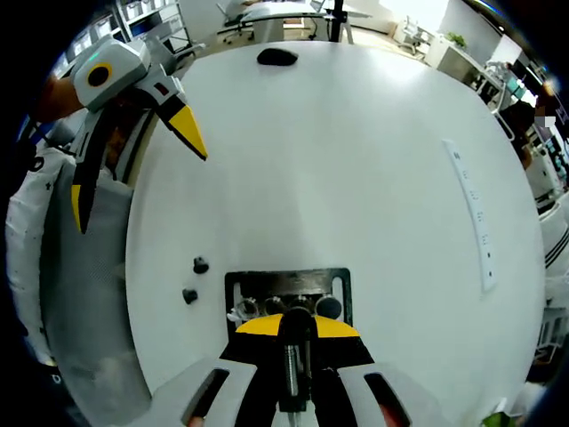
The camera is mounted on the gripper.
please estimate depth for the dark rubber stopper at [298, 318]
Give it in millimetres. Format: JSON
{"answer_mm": 118}
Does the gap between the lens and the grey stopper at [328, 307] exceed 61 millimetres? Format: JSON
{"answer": true}
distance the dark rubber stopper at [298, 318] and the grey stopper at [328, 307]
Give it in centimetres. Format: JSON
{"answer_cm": 2.6}
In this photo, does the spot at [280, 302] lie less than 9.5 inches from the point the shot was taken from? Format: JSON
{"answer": true}
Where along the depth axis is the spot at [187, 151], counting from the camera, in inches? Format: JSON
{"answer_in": 9.7}
